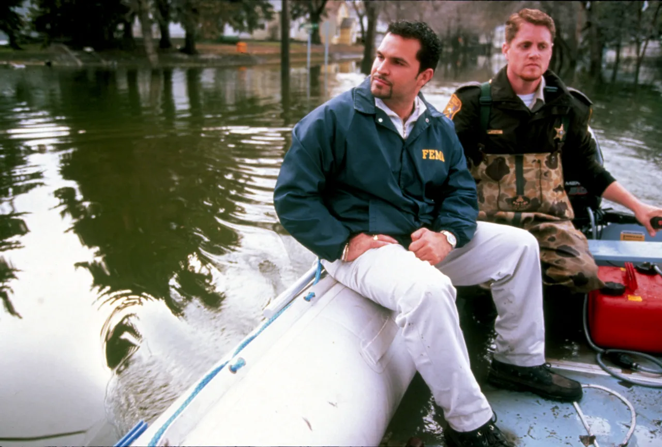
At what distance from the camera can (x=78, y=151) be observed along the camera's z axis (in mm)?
9055

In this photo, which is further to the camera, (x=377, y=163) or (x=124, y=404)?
(x=124, y=404)

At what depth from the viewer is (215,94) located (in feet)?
54.8

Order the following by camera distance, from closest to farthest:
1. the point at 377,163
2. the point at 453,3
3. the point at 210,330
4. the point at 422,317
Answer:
the point at 422,317, the point at 377,163, the point at 210,330, the point at 453,3

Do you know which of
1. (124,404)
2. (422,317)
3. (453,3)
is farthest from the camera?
(453,3)

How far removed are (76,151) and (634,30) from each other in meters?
33.3

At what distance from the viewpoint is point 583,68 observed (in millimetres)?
37438

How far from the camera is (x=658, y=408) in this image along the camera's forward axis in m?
2.70

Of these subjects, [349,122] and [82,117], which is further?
[82,117]

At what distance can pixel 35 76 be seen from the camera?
2134 cm

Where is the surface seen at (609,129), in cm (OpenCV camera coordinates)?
(643, -218, 1271)

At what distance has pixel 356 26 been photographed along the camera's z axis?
234ft

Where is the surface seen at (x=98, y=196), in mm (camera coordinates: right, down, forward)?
(-2883, -330, 6812)

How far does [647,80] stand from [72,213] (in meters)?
28.5

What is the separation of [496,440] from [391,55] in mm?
1801

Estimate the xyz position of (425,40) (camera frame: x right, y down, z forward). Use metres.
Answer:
(0.47, -0.91, 2.72)

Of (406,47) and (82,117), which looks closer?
(406,47)

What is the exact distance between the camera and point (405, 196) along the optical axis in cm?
268

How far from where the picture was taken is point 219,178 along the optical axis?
7.80 metres

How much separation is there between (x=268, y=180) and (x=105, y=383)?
4.68 metres

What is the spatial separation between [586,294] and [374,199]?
1.64 m

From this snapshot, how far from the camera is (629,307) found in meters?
3.02

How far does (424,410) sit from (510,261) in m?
0.85
